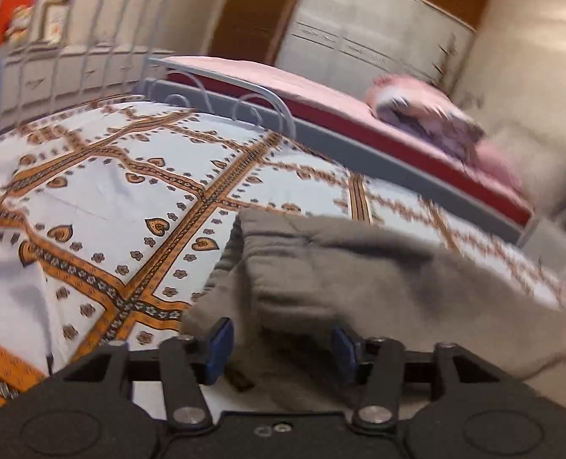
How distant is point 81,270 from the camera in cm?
21.1

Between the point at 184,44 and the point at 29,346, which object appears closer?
the point at 29,346

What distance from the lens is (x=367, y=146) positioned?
1.18 meters

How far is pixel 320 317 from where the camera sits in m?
0.15

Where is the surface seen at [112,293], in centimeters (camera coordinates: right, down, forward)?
(-12.9, 4.7, 21.1)

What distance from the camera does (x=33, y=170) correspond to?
278 millimetres

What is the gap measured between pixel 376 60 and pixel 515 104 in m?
1.77

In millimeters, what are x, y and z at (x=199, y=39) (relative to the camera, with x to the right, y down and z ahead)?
(-1038, -2423, 3376)

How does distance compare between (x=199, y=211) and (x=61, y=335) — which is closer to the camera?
(x=61, y=335)

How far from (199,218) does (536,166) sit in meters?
1.83

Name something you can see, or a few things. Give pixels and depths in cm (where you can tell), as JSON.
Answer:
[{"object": "grey-brown pants", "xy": [376, 285]}, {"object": "patterned bedspread", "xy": [114, 201], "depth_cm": 29.7}, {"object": "grey metal footboard", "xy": [375, 164], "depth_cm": 117.5}, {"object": "rolled quilt", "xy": [427, 112], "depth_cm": 127.0}, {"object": "white metal rail", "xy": [89, 40], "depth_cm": 172.0}, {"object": "pink bed", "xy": [291, 87]}]

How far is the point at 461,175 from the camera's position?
3.936ft

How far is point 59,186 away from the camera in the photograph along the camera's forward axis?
0.28 metres

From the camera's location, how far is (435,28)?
2.95m

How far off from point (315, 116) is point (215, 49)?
3139 mm

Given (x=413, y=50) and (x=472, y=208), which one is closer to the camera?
(x=472, y=208)

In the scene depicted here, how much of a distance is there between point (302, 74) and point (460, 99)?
74.47 inches

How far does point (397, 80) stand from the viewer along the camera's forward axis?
1782 mm
